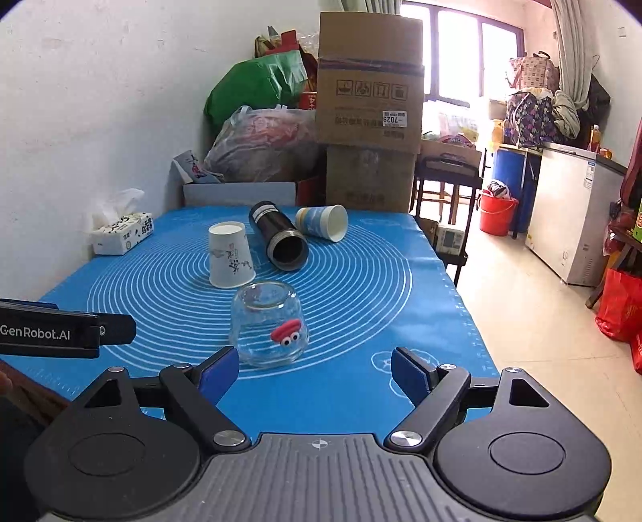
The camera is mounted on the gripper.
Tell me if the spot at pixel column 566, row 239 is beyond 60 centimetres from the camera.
yes
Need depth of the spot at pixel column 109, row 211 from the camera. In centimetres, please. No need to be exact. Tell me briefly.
That's 50 centimetres.
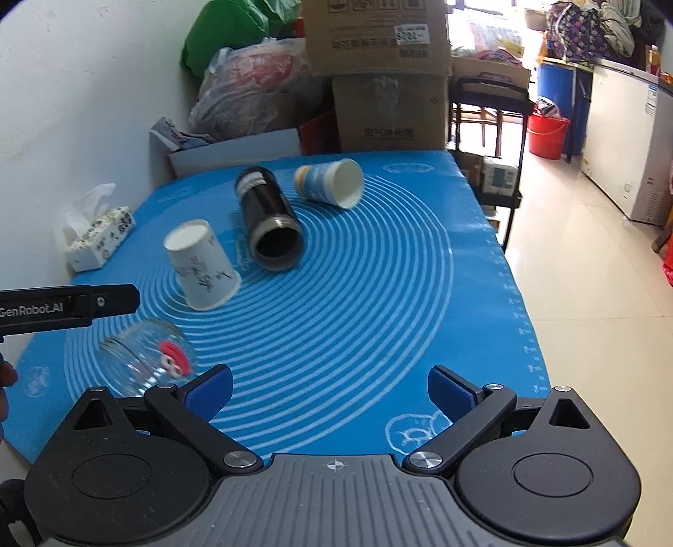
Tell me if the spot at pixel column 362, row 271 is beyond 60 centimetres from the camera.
no
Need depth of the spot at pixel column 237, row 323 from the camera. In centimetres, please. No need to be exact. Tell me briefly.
That's 30 centimetres.
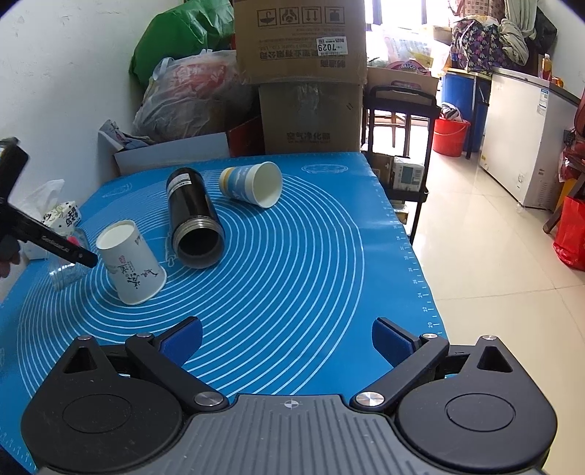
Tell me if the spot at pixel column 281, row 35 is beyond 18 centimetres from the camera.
yes
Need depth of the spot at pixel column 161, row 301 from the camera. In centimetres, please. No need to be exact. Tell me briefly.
That's 28 centimetres.
